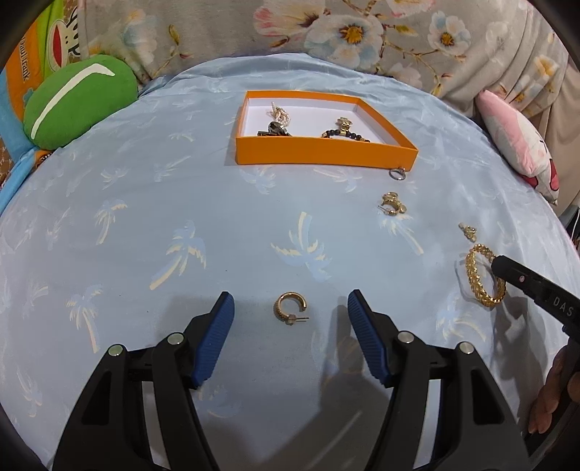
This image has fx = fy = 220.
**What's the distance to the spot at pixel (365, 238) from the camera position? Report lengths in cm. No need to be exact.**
around 16 cm

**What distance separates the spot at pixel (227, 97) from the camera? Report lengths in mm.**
around 385 mm

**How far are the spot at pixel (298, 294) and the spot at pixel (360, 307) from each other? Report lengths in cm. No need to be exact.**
around 4 cm

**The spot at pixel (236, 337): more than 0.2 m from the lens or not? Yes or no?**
no

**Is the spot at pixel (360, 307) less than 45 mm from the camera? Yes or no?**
no

